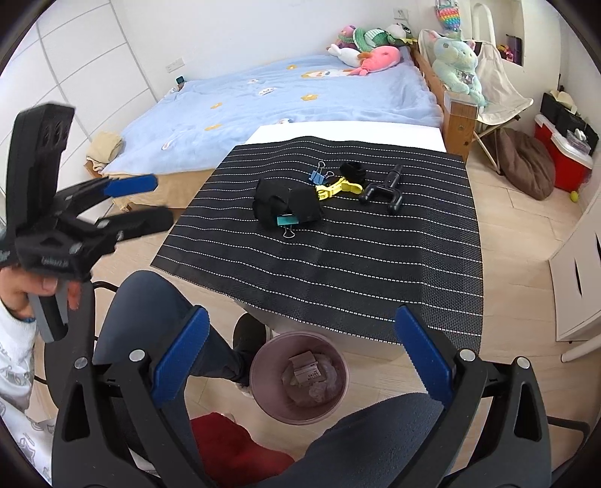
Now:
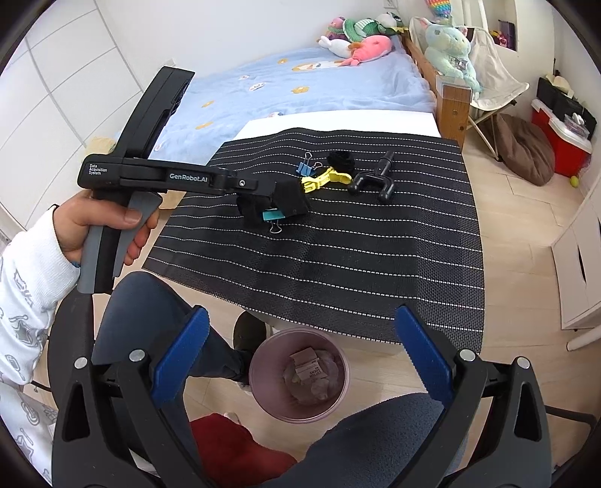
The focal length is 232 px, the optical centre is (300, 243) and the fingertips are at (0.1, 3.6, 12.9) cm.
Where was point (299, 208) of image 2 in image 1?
[313, 215]
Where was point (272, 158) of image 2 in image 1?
[284, 165]
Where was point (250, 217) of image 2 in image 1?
[265, 221]
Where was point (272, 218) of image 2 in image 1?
[286, 223]
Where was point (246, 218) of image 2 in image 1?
[261, 222]
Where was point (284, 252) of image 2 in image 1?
[298, 256]
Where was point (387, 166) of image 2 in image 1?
[396, 178]
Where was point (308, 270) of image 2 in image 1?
[320, 274]
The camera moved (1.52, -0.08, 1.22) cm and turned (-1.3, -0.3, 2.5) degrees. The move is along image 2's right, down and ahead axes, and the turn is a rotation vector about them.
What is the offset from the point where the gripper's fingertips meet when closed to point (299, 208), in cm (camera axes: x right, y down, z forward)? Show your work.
Match in image 1: (313, 215)
Lens distortion: small
With the camera's turn undone = (313, 215) rotated by (1.3, 0.3, -2.5) degrees = (313, 209)
Shift in x = 313 − 299 = 14 px
Pixels from centre = 313 − 300 = 13 px
Depth = (focal length × move right − pixels from centre × move ahead) / shift = (232 × 1.52 − 13 × 1.22) / 14 = (352.64 − 15.86) / 14 = 336.78 / 14 = 24.1 cm
Right of the camera = (x − centre x) × depth / focal length = (299 − 300) × 24.1 / 232 = -0.1 cm
Down from the camera = (y − centre y) × depth / focal length = (208 − 243) × 24.1 / 232 = -3.6 cm
From the fingertips = (right, down, depth) − fingertips = (-0.1, -3.6, 24.1) − (0.1, 3.6, 12.9) = (-0.2, -7.2, 11.2) cm
Would the fingertips close on that exact spot? no
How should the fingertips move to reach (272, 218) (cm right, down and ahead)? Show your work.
Match in image 1: (286, 223)
Lens distortion: small
With the camera's turn undone = (286, 223) rotated by (1.3, 0.3, -2.5) degrees = (286, 218)
Shift in x = 286 − 272 = 14 px
Pixels from centre = 286 − 300 = -14 px
Depth = (focal length × move right − pixels from centre × move ahead) / shift = (232 × 1.52 − (-14) × 1.22) / 14 = (352.64 − (-17.08)) / 14 = 369.72 / 14 = 26.4 cm
Right of the camera = (x − centre x) × depth / focal length = (272 − 300) × 26.4 / 232 = -3.2 cm
Down from the camera = (y − centre y) × depth / focal length = (218 − 243) × 26.4 / 232 = -2.8 cm
From the fingertips = (right, down, depth) − fingertips = (-3.2, -2.8, 26.4) − (0.1, 3.6, 12.9) = (-3.3, -6.4, 13.5) cm
Would the fingertips close on that exact spot? no
